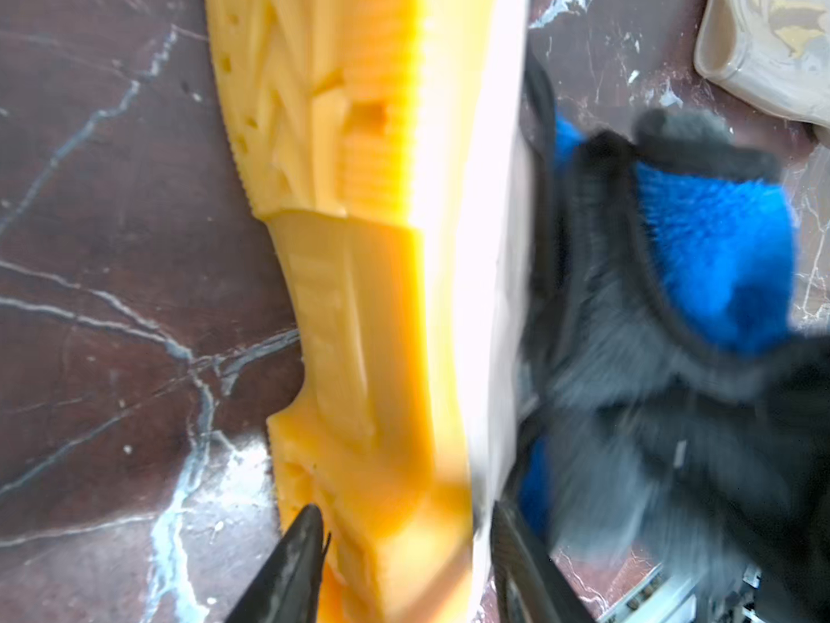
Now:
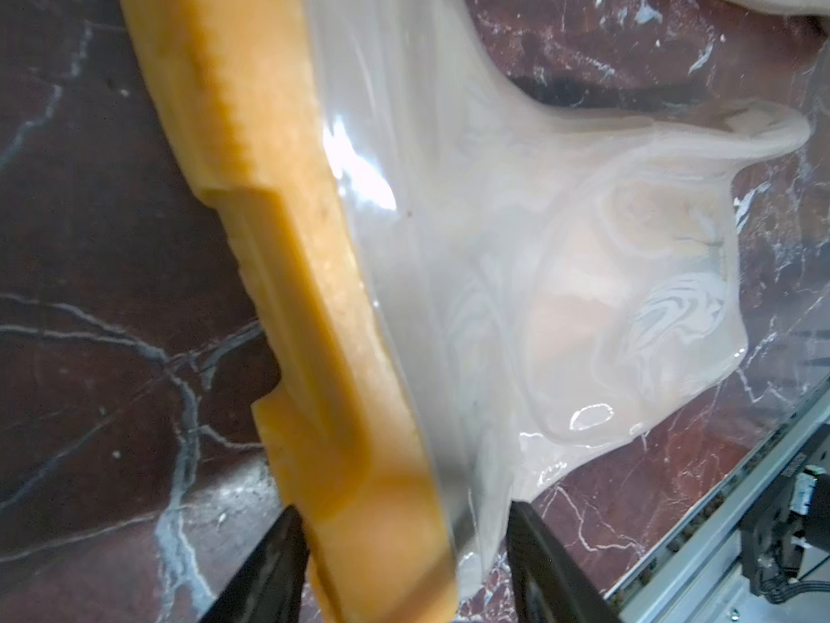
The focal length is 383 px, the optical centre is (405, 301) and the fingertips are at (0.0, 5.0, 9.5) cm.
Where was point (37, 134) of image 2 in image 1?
[108, 124]
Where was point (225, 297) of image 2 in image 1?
[258, 306]
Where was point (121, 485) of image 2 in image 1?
[127, 481]
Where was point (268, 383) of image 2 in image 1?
[286, 397]
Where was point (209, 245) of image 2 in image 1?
[252, 255]
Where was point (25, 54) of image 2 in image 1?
[110, 47]
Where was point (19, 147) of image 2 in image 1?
[89, 134]
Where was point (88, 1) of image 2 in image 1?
[178, 8]
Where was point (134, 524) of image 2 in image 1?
[133, 522]
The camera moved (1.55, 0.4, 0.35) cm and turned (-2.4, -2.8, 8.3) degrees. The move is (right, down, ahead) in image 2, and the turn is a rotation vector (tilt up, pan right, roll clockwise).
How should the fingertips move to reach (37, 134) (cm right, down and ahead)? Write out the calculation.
In image 1: (108, 124)
Lens distortion: small
With the camera's turn undone = (108, 124) rotated by (2.4, 2.8, -8.3) degrees = (109, 154)
Parallax in x = 109 - 37 = 72 px
Pixels from centre = 109 - 405 = -296 px
Depth = (focal length × move right - pixels from centre × move ahead) / parallax = (383 × 1.55 - (-296) × 0.35) / 72 = (593.65 - (-103.6)) / 72 = 697.25 / 72 = 9.7 cm
Right of the camera ≈ -9.3 cm
Down from the camera ≈ -4.0 cm
Offset = (right, down, depth) - fingertips = (-9.3, -4.0, 9.7) - (0.0, 5.0, 9.5) = (-9.3, -9.0, 0.2) cm
Between the fingers? no
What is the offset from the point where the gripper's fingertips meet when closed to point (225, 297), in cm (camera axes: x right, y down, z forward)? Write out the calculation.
In image 1: (258, 306)
Lens distortion: small
With the camera's turn undone = (258, 306) rotated by (2.4, 2.8, -8.3) degrees = (280, 310)
Parallax in x = 280 - 225 = 55 px
Pixels from centre = 280 - 405 = -125 px
Depth = (focal length × move right - pixels from centre × move ahead) / parallax = (383 × 1.55 - (-125) × 0.35) / 55 = (593.65 - (-43.75)) / 55 = 637.4 / 55 = 11.6 cm
Right of the camera = (x - centre x) × depth / focal length = (225 - 405) × 11.6 / 383 = -5.5 cm
Down from the camera = (y - centre y) × depth / focal length = (297 - 301) × 11.6 / 383 = -0.1 cm
Offset = (right, down, depth) - fingertips = (-5.5, -0.1, 11.6) - (0.0, 5.0, 9.5) = (-5.5, -5.1, 2.1) cm
Between the fingers? no
